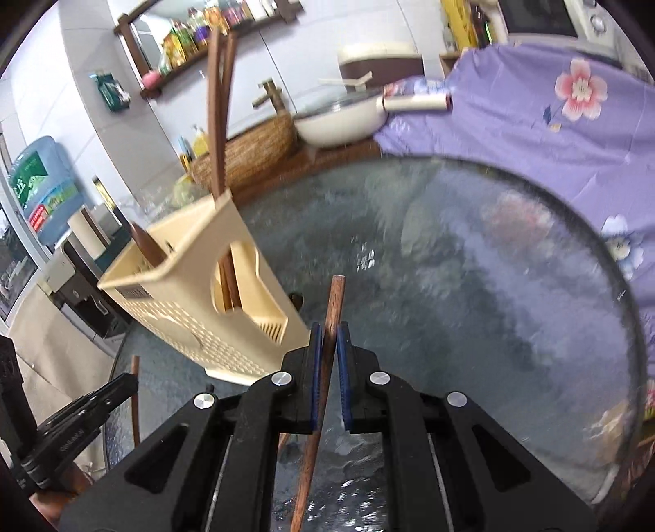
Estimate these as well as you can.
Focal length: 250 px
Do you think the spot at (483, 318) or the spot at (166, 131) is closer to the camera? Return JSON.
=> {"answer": "spot at (483, 318)"}
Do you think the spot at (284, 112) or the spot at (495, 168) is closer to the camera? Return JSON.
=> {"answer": "spot at (495, 168)"}
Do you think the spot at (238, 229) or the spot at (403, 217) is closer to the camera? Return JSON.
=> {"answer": "spot at (238, 229)"}
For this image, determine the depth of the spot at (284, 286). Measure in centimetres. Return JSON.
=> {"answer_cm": 30}
